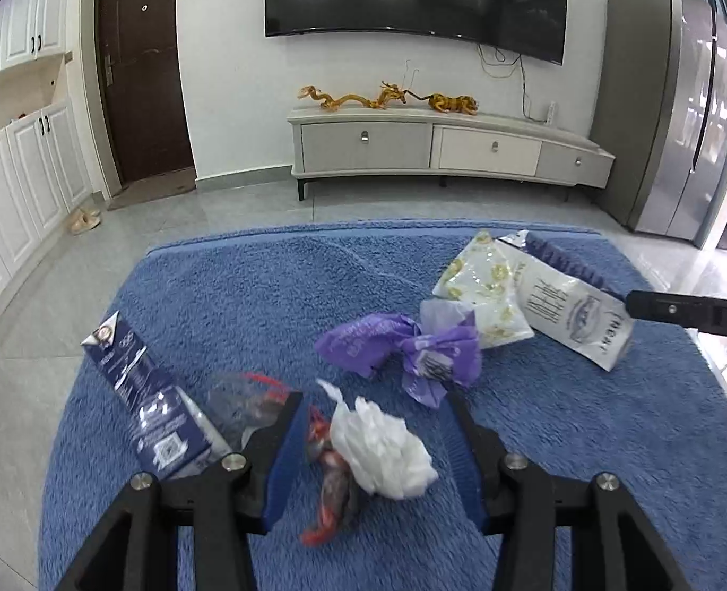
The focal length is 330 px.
> how much behind the white crumpled tissue @ <384, 456> is the point at <520, 418>
Use meters.
Seen from the camera, the point at <520, 418> lies further off than the white crumpled tissue @ <384, 456> by about 0.054 m.
> Point to the blue rug, then give the depth in meters.
<284, 296>, 0.261 m
> Give a pixel on a crumpled purple wrapper, and its distance along the optical axis in meters.
<370, 341>, 0.188 m
